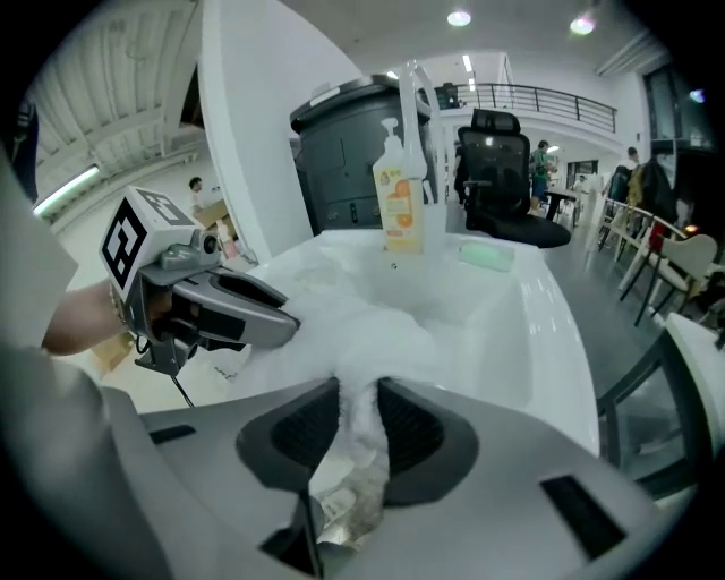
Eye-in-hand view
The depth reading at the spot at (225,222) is 141cm.
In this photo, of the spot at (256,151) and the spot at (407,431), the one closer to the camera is the spot at (407,431).
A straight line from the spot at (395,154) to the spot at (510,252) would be 33cm long.
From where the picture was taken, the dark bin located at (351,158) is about 54cm away.
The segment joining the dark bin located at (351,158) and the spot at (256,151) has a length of 35cm.
